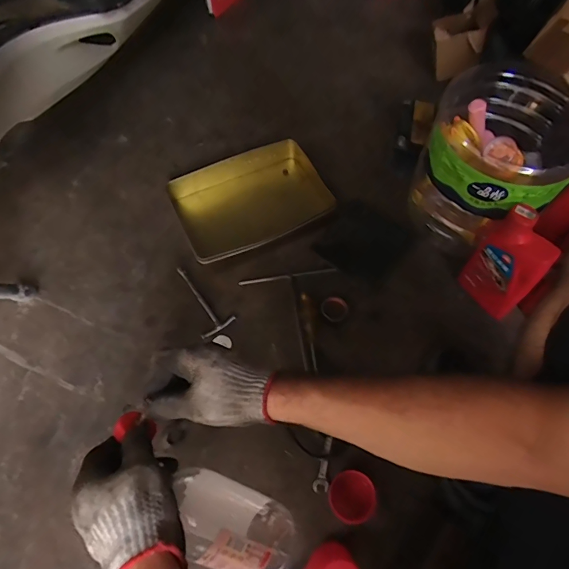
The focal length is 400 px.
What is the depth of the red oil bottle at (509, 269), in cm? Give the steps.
Edge pixels: (537, 212), (464, 290)
Physical size ≈ 18.5 cm
Apparent size = √((537 - 464)² + (290 - 212)²) = 107 px
Distance from the camera = focal length × physical size / apparent size = 400 × 18.5 / 107 = 69.2 cm
